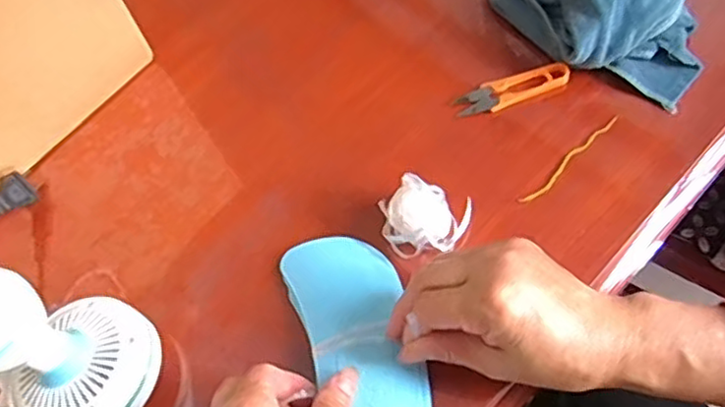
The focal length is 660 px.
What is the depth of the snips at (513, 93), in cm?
50.5
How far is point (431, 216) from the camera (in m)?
0.42
